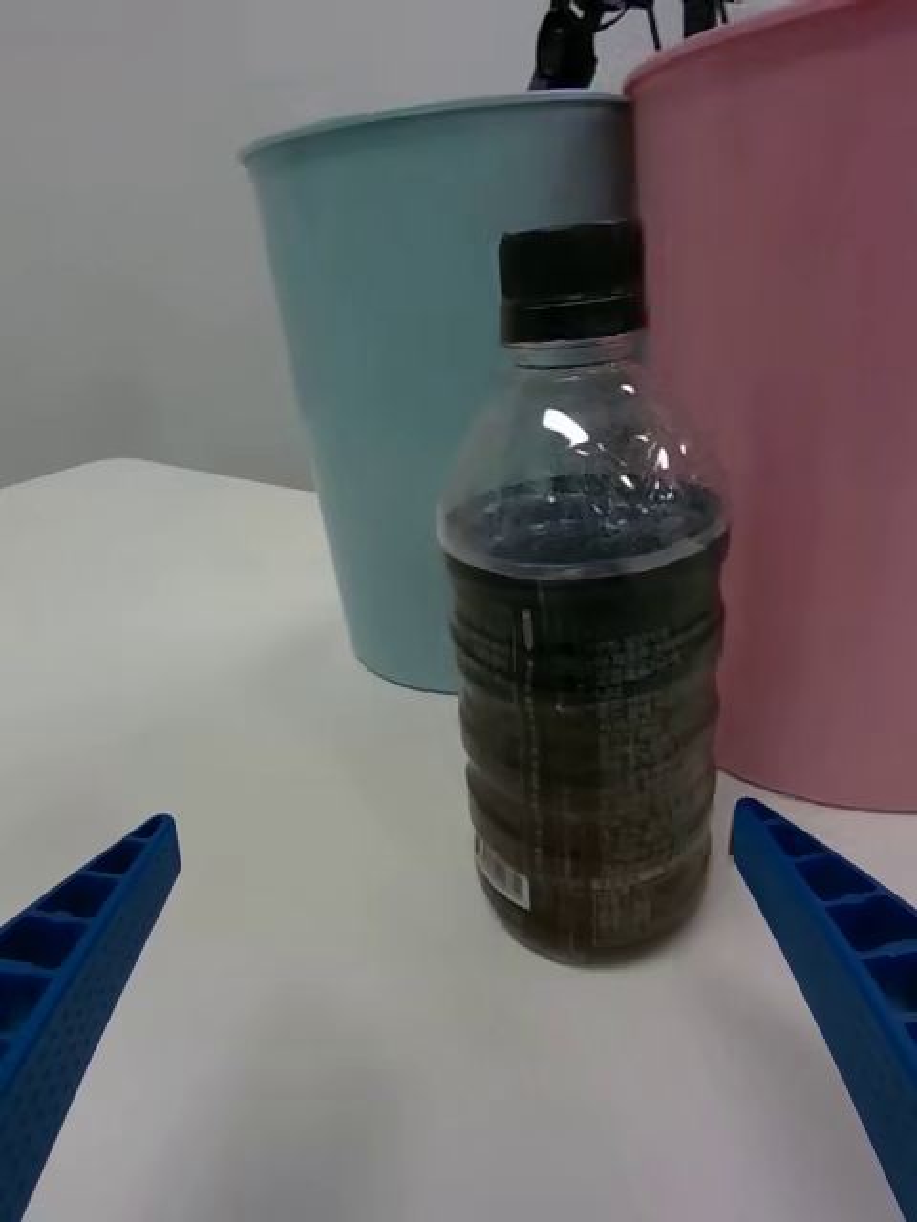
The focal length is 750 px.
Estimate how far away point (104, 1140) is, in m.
0.176
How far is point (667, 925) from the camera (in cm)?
19.9
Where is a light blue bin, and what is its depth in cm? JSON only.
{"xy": [383, 264], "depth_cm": 25.3}
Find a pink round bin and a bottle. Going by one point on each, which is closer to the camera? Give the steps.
Pink round bin: at (778, 197), depth ≈ 18.0 cm
Bottle: at (583, 554), depth ≈ 14.9 cm
Depths: 14.9 < 18.0
Closer to the camera: bottle
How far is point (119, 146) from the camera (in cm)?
124.7
